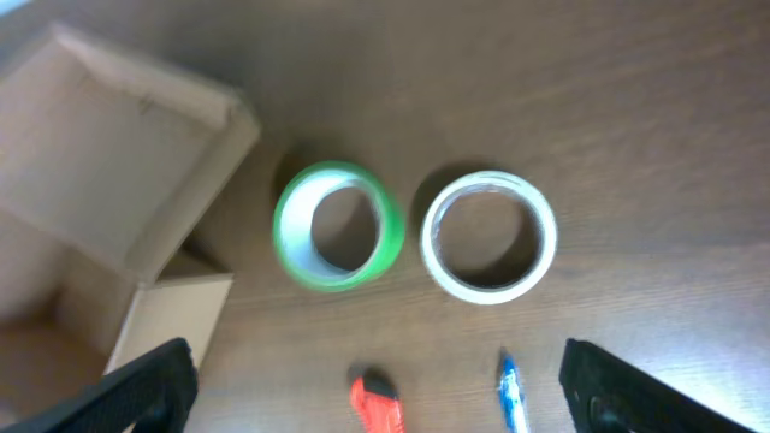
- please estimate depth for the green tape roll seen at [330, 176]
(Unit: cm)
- The depth is 29.5cm.
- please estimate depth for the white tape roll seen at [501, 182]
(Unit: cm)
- The depth is 27.9cm.
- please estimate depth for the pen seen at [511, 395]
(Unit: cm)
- The depth is 28.4cm.
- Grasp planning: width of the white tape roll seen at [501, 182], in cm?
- Roughly 9.1cm.
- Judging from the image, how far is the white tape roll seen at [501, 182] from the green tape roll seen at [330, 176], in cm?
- approx 12.5cm
